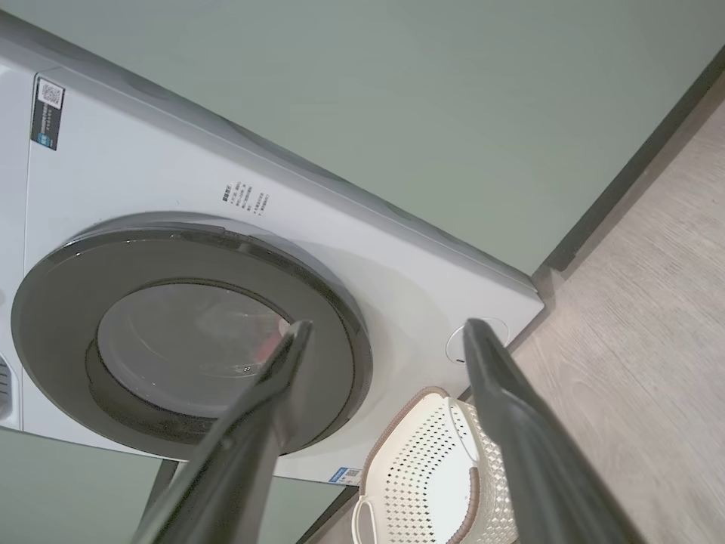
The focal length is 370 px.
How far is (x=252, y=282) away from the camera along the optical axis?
50.3cm

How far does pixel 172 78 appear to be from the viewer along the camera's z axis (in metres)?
0.413

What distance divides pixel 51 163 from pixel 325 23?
0.336 meters

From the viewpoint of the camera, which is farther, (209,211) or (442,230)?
(442,230)

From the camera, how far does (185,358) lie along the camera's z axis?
646 millimetres

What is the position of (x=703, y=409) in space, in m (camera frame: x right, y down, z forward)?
(0.394, 0.158, 0.380)

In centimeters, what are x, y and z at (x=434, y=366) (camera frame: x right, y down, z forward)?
(13.3, 17.5, 66.2)

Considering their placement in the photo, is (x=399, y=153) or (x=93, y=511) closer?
(x=399, y=153)

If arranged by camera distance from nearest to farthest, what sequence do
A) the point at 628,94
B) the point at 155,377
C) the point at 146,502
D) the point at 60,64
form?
the point at 60,64 < the point at 628,94 < the point at 155,377 < the point at 146,502

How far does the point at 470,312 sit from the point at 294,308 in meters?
0.285

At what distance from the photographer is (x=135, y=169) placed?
0.442 metres

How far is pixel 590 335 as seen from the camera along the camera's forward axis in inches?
21.76

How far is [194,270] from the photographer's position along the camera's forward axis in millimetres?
492

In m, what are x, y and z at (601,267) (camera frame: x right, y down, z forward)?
(0.394, -0.007, 0.585)

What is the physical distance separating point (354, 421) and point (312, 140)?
0.526 m

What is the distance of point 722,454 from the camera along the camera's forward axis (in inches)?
13.65

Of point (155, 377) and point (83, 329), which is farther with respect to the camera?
point (155, 377)

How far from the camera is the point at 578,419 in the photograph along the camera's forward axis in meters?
0.512

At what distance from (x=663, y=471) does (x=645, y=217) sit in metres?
0.367

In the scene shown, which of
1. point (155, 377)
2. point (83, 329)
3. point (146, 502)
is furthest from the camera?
point (146, 502)

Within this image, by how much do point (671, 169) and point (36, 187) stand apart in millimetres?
851

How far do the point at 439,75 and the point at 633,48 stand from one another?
0.798 ft

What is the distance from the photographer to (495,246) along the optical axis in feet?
1.825
